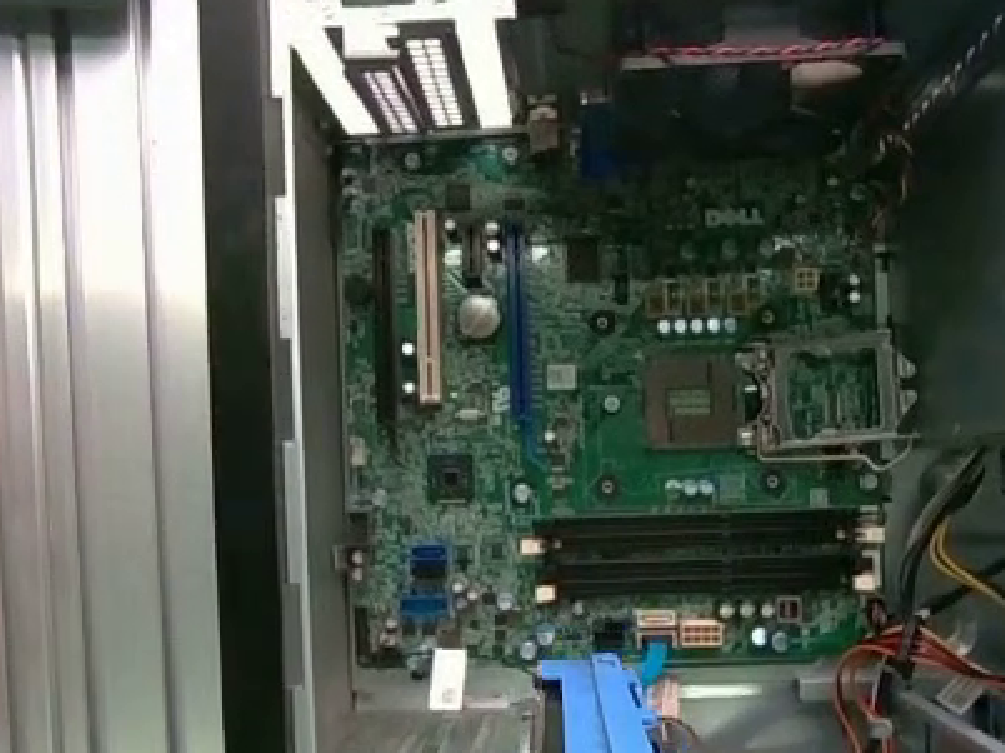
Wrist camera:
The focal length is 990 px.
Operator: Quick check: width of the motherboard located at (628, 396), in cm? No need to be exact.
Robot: 25
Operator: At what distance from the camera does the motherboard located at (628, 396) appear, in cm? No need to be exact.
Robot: 45
